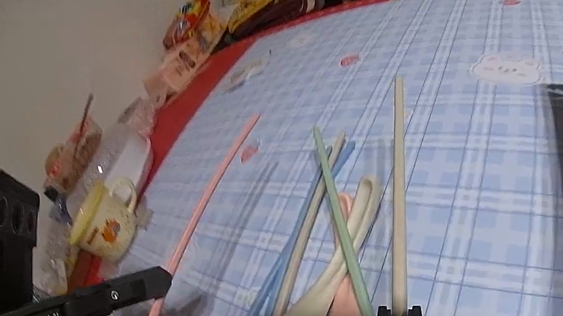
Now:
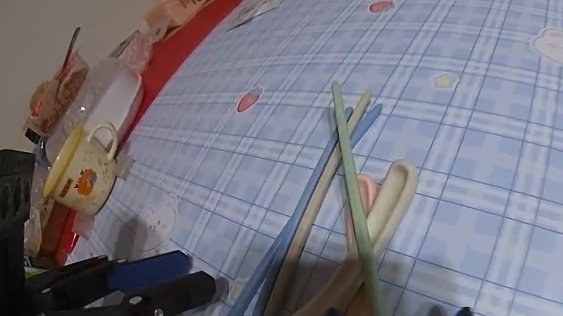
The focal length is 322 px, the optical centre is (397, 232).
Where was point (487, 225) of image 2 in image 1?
[440, 216]
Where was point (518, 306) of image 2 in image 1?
[470, 271]
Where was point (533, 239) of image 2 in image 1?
[477, 219]
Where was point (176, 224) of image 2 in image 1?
[197, 256]
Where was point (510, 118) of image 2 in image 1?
[454, 134]
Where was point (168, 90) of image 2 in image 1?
[177, 150]
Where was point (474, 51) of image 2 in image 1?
[425, 86]
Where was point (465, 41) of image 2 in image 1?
[417, 79]
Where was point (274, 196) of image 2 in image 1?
[277, 222]
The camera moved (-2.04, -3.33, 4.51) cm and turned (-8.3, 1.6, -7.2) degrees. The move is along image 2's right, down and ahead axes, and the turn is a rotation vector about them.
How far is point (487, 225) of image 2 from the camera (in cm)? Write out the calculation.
In image 1: (440, 216)
Lens distortion: small
With the camera's turn undone = (440, 216) rotated by (8.3, -1.6, 7.2) degrees = (436, 174)
Disparity in x = 436 - 487 = -51 px
Pixels from centre = 436 - 397 = 39 px
Depth = (focal length * move right - pixels from centre * move ahead) / disparity = (322 * (-2.04) - 39 * 4.51) / (-51) = (-656.88 - 175.89) / (-51) = -832.77 / (-51) = 16.3 cm
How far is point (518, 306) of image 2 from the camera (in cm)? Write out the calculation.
In image 1: (470, 271)
Lens distortion: too large to triangulate
Depth: about 13.9 cm
